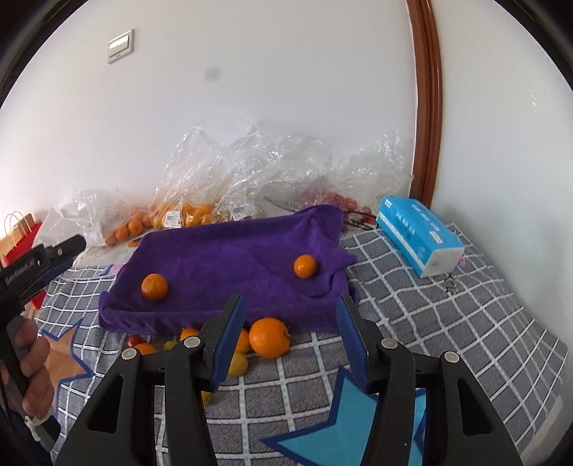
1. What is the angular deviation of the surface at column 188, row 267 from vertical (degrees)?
86
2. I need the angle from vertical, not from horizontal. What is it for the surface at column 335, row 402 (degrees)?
90
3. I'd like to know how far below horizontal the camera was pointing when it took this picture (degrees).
32
